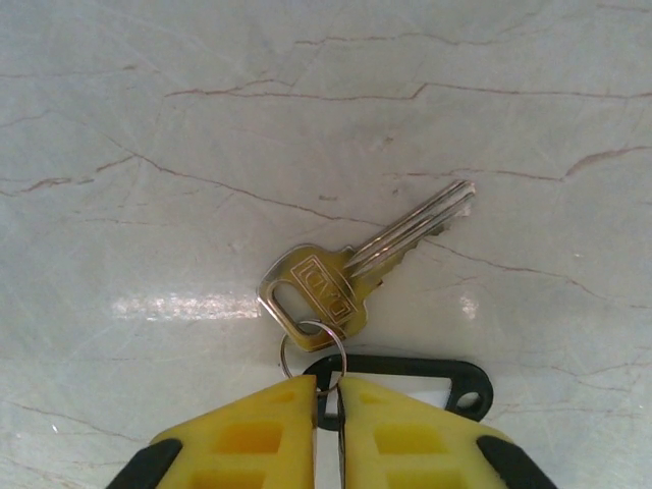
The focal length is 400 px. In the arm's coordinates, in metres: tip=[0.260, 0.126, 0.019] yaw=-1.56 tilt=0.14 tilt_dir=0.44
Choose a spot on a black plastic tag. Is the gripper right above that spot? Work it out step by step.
Black plastic tag: pixel (408, 382)
Going straight down, the gripper lands at: (329, 376)
Gap right in the image ≈ 0.019 m
Gap up in the image ≈ -0.002 m
Image right, in the arm's axes = (cos(yaw), sin(yaw)) = (cos(-1.56), sin(-1.56)) = (0.011, -1.000)
Image up, in the arm's axes = (-sin(yaw), cos(yaw)) = (1.000, 0.011)
Move = gap right × image right + gap up × image up = 0.019 × (0.011, -1.000) + (-0.002) × (1.000, 0.011) = (-0.002, -0.019) m
New position = tip + move = (0.260, 0.126) + (-0.002, -0.019) = (0.258, 0.107) m
Length of the move = √((-0.002)² + (-0.019)²) = 0.019 m
Lined up (within 0.02 m)? 0.019 < 0.02, so yes
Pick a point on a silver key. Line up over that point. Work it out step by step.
Silver key: pixel (357, 269)
Going straight down, the gripper lands at: (329, 376)
Gap right in the image ≈ 0.006 m
Gap up in the image ≈ 0.029 m
Image right, in the arm's axes = (cos(yaw), sin(yaw)) = (cos(-1.56), sin(-1.56)) = (0.011, -1.000)
Image up, in the arm's axes = (-sin(yaw), cos(yaw)) = (1.000, 0.011)
Move = gap right × image right + gap up × image up = 0.006 × (0.011, -1.000) + 0.029 × (1.000, 0.011) = (0.029, -0.006) m
New position = tip + move = (0.260, 0.126) + (0.029, -0.006) = (0.289, 0.120) m
Length of the move = √(0.029² + (-0.006)²) = 0.030 m
Lined up to begin with (within 0.02 m)? 0.030 ≥ 0.02, so no
